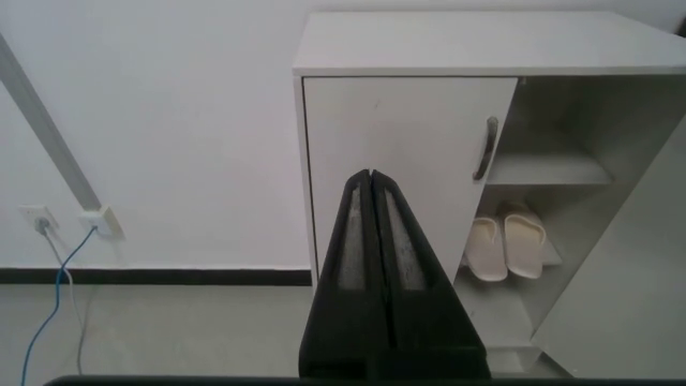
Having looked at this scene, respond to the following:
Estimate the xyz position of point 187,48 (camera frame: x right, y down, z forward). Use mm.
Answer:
(-309, -299, 700)

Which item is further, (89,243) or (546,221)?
(89,243)

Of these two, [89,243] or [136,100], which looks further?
[89,243]

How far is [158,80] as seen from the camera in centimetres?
74.2

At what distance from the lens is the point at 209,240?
41.66 inches

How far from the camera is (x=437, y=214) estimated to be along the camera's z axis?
1.895 feet

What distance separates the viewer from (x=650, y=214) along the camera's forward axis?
562 mm

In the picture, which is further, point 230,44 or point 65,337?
point 65,337

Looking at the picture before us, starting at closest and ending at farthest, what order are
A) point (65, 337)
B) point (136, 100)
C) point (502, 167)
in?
point (502, 167) < point (136, 100) < point (65, 337)

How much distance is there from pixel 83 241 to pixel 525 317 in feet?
4.27

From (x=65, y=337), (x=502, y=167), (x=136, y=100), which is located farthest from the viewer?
(x=65, y=337)

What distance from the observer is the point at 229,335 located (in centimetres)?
106.3

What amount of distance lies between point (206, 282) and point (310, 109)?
921 millimetres

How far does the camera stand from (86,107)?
2.562 ft

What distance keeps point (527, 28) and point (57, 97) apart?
94.7 centimetres

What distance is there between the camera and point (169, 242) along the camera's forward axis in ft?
3.50

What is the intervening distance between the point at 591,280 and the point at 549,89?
15.87 inches

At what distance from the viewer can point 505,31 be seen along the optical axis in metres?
0.53

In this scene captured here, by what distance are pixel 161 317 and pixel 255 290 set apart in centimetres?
30.0

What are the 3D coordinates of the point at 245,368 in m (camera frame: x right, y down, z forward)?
(-0.270, 0.485, 0.991)

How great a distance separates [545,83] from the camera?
730 mm

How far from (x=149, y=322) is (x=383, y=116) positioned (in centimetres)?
104.0

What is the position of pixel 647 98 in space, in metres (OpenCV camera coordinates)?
(0.483, -0.157, 0.545)
